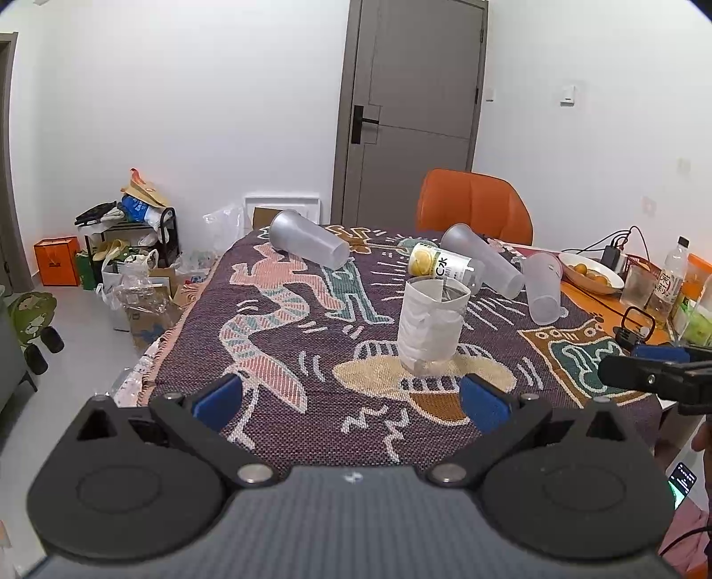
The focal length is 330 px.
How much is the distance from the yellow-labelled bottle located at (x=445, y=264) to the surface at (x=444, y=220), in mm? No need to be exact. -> 580
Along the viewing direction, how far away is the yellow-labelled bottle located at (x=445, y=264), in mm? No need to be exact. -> 537
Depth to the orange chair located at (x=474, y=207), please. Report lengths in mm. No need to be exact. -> 1109
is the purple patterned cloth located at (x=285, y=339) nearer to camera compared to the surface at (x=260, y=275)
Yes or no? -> yes
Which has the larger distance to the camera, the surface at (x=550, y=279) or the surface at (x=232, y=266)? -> surface at (x=232, y=266)
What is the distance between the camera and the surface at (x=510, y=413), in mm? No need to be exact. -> 94
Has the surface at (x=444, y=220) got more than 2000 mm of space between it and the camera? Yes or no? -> no
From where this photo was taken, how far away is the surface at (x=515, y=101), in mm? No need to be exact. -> 1389
